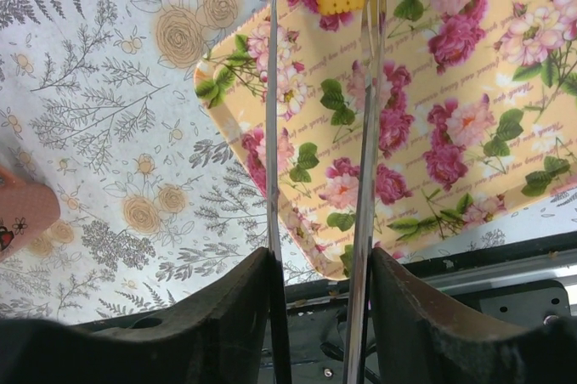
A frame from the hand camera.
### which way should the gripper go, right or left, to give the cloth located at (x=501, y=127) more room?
Left.

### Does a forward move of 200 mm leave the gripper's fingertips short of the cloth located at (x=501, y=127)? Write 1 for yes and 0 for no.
0

